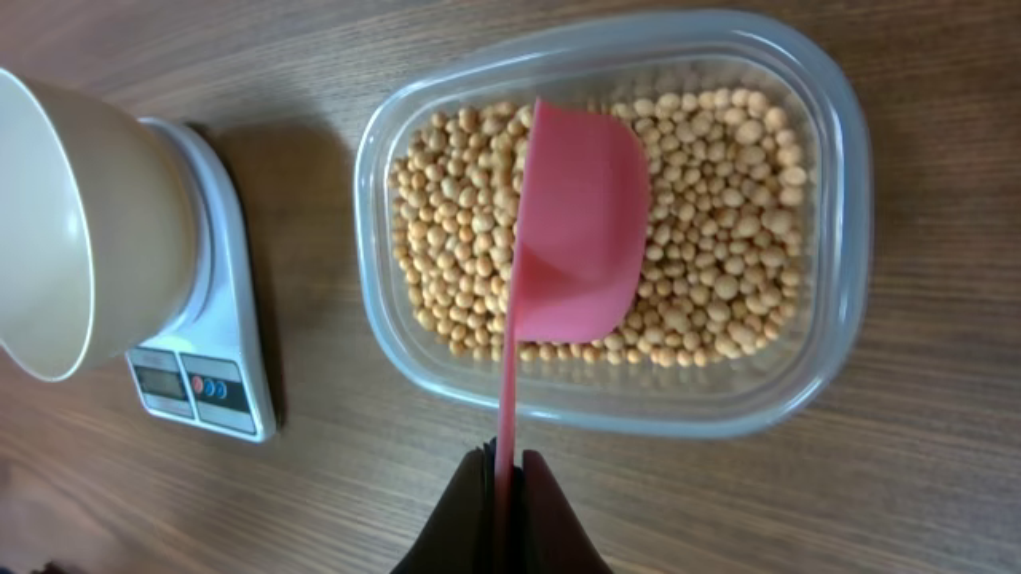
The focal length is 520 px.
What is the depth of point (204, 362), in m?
0.352
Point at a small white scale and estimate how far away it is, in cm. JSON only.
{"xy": [197, 365], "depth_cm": 35.8}
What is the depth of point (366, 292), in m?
0.198
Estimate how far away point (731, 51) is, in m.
0.132
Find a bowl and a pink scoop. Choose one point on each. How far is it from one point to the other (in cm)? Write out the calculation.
Bowl: pixel (98, 217), depth: about 23.8 cm
Pink scoop: pixel (583, 209), depth: about 12.9 cm
Difference in the image plane: about 20.9 cm
Depth difference = 23.8 - 12.9 = 10.9 cm
Total distance = sqrt(difference in the image plane^2 + depth difference^2) = sqrt(20.9^2 + 10.9^2) = 23.6 cm
